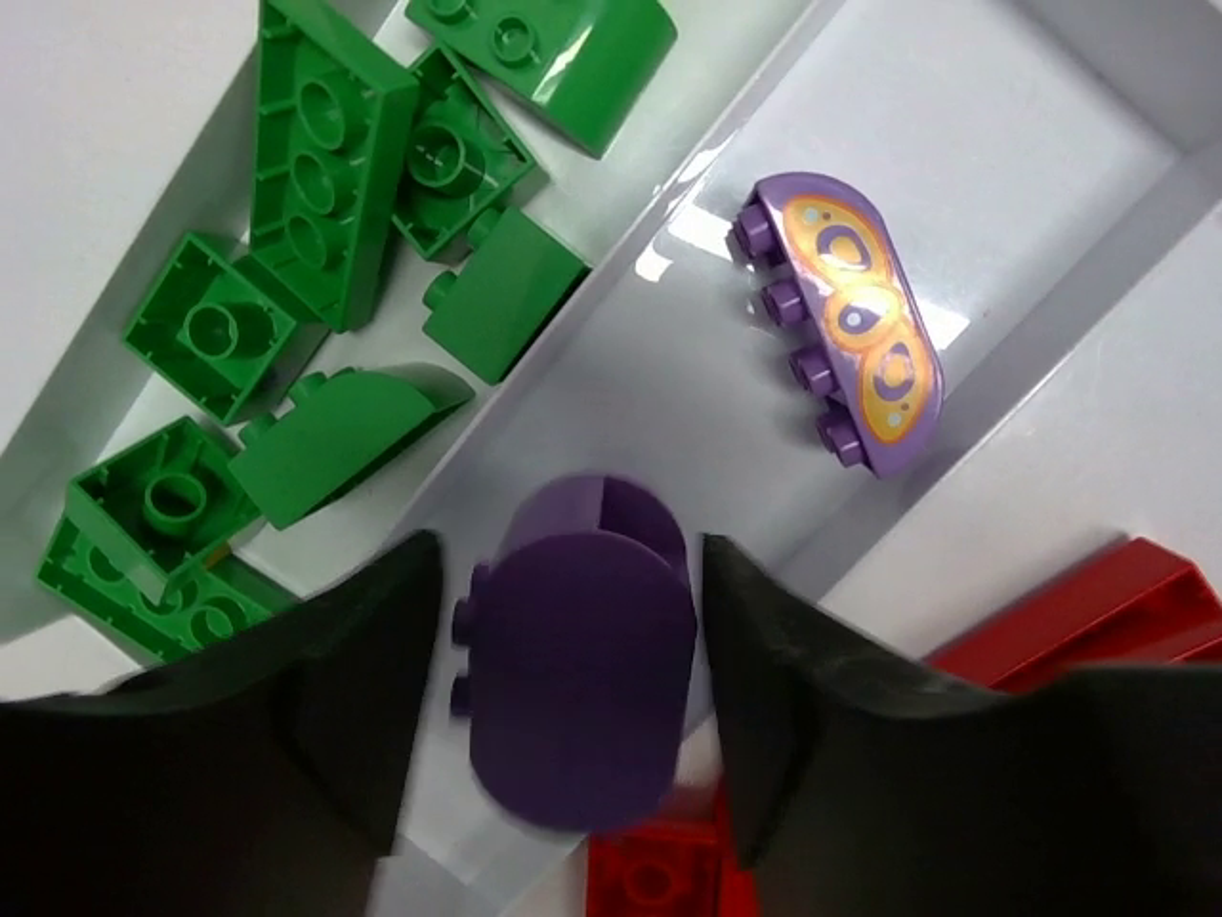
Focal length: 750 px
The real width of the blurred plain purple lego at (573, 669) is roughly 1.6 inches.
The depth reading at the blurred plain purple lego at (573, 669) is 5.2 inches.
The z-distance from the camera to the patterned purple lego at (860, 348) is 5.7 inches.
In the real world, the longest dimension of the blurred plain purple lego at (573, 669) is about 2.7 inches.
